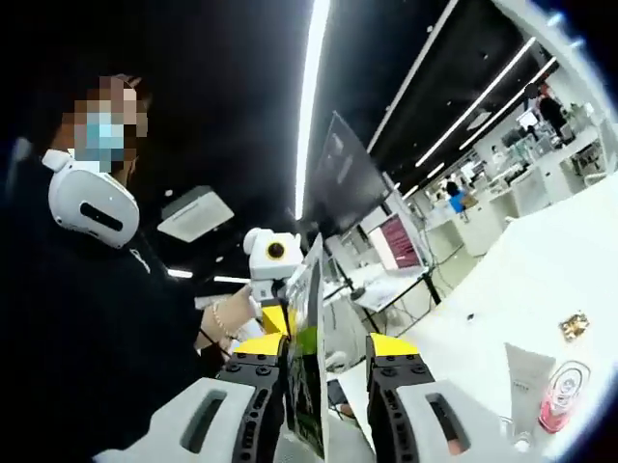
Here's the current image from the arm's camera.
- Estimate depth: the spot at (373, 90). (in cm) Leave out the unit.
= 220.9
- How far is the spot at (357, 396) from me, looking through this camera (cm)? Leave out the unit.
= 39.2
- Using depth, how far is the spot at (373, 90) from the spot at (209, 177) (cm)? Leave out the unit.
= 256.7
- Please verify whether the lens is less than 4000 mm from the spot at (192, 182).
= yes
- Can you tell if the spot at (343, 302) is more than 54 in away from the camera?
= yes
